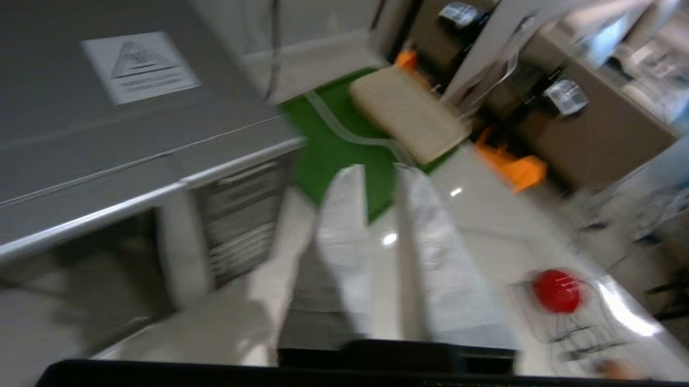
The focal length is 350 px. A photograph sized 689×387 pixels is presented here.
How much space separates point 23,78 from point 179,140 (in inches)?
5.10

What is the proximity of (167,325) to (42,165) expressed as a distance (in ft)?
0.965

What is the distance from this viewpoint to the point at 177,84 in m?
0.298

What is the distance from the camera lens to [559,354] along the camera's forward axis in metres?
0.585

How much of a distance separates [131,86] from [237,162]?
0.114 metres

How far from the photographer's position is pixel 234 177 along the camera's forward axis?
0.275 metres

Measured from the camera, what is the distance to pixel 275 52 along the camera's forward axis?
785 millimetres

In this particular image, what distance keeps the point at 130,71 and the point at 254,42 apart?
49.0cm

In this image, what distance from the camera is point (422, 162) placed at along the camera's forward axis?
28.38 inches

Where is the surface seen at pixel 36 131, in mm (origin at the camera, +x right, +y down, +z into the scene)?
(-213, -44, 241)

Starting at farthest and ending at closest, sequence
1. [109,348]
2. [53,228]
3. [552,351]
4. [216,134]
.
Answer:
[552,351], [109,348], [216,134], [53,228]

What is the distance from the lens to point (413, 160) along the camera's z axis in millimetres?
741

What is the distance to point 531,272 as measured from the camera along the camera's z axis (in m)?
0.662

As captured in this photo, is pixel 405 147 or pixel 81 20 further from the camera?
pixel 405 147

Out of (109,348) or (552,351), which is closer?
(109,348)

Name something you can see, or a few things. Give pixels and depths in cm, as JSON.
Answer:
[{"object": "red button", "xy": [556, 289], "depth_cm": 59.3}, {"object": "green tray", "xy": [333, 145], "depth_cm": 71.2}]

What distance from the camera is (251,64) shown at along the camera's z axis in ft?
2.485

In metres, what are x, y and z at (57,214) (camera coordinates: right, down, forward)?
(-0.174, 0.012, 0.210)
